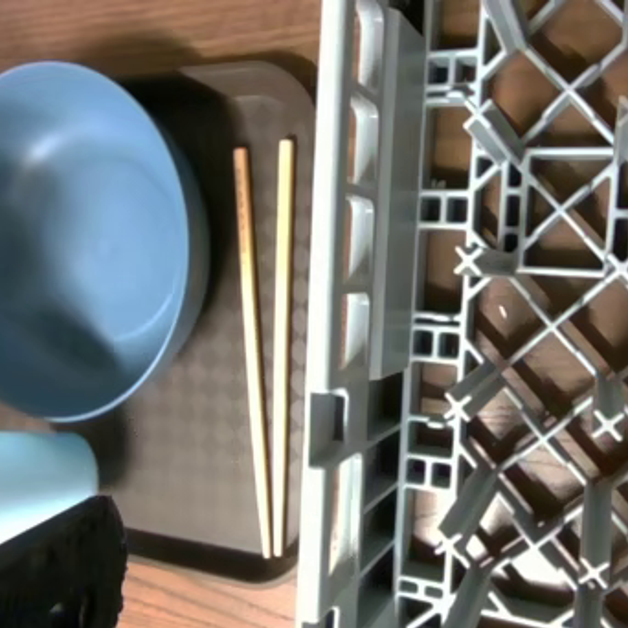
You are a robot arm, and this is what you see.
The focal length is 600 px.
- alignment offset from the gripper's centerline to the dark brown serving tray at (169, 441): 14.9 cm to the left, 15.1 cm down
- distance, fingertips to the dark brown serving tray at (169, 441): 32.1 cm
